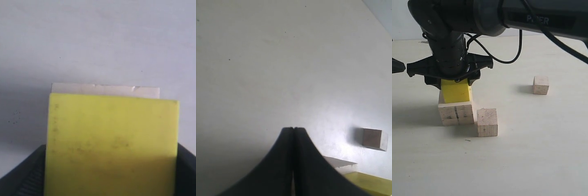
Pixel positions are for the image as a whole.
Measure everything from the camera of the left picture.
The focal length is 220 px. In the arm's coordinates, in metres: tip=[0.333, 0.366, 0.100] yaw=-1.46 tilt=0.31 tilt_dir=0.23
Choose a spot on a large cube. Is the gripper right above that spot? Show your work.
Large cube: at (104, 90)
Where the gripper would land: (109, 160)
Error right in the image ~ -0.004 m
Error up in the image ~ 0.038 m
Image right, in the arm's axes = (cos(yaw), sin(yaw)) = (cos(-1.46), sin(-1.46)) = (0.111, -0.994)
Image up, in the arm's axes = (-sin(yaw), cos(yaw)) = (0.994, 0.111)
Move = error right * image right + error up * image up = -0.004 * (0.111, -0.994) + 0.038 * (0.994, 0.111) = (0.037, 0.008) m
New position = tip + move = (0.333, 0.366) + (0.037, 0.008) = (0.370, 0.374) m
Length of the move = sqrt(0.037**2 + 0.008**2) = 0.038 m
Lined up (within 0.02 m)? 0.038 >= 0.02, so no
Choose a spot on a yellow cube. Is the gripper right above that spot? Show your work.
Yellow cube: at (111, 152)
Where the gripper would land: (109, 160)
Error right in the image ~ 0.001 m
Error up in the image ~ 0.010 m
Image right, in the arm's axes = (cos(yaw), sin(yaw)) = (cos(-1.46), sin(-1.46)) = (0.111, -0.994)
Image up, in the arm's axes = (-sin(yaw), cos(yaw)) = (0.994, 0.111)
Move = error right * image right + error up * image up = 0.001 * (0.111, -0.994) + 0.010 * (0.994, 0.111) = (0.010, 0.000) m
New position = tip + move = (0.333, 0.366) + (0.010, 0.000) = (0.343, 0.366) m
Length of the move = sqrt(0.010**2 + 0.000**2) = 0.010 m
Lined up (within 0.02 m)? 0.010 < 0.02, so yes
